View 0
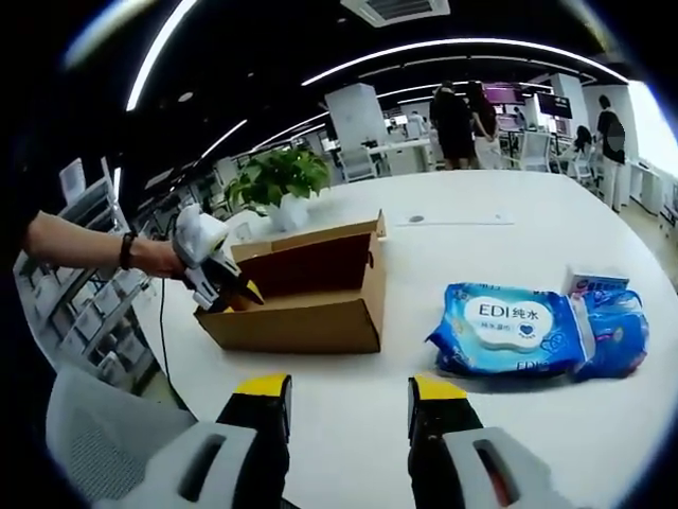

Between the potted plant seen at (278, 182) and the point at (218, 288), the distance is 44.5 centimetres.
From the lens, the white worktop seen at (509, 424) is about 13.3 centimetres away.
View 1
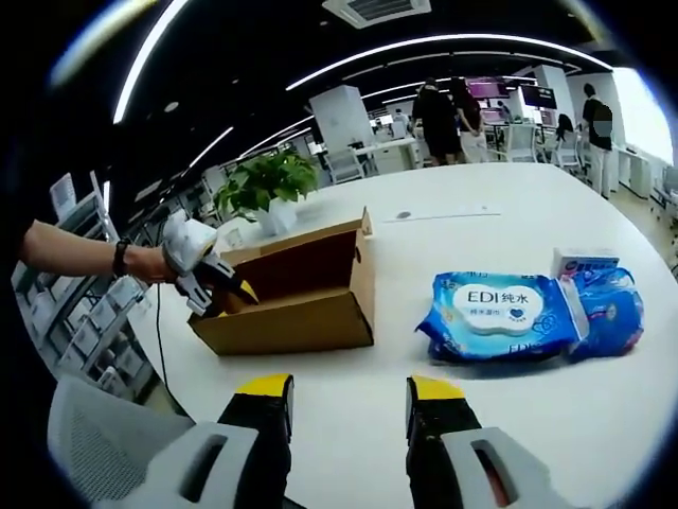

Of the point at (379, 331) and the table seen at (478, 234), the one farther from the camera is the table seen at (478, 234).
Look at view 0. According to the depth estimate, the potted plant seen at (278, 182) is 64.9 centimetres from the camera.
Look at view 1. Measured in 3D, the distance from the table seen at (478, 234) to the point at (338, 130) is 550.4 centimetres.
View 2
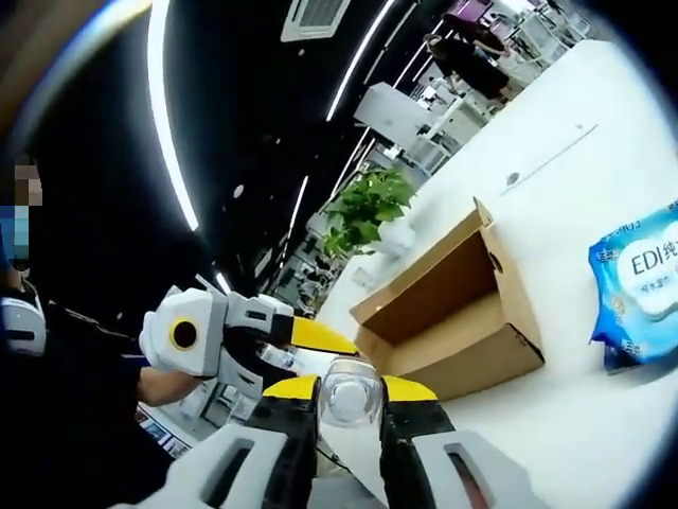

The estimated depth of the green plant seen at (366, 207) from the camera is 67.1 centimetres.
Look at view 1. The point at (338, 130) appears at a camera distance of 469.1 centimetres.
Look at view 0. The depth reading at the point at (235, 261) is 42.3 centimetres.
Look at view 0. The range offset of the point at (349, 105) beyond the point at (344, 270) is 395.2 centimetres.
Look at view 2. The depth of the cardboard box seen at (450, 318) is 33.2 centimetres.
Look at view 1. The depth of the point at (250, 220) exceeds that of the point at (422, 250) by 43.8 centimetres.
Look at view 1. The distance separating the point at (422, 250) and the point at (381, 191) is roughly 49.3 centimetres.
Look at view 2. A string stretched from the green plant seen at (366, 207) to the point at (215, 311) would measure 58.1 centimetres.
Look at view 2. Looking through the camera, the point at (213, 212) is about 267.8 centimetres away.
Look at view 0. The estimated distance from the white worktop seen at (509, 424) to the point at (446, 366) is 9.9 centimetres.
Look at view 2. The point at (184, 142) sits 143.5 centimetres from the camera.
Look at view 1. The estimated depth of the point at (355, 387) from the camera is 22.5 centimetres.
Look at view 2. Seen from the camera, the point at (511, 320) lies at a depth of 13.2 centimetres.
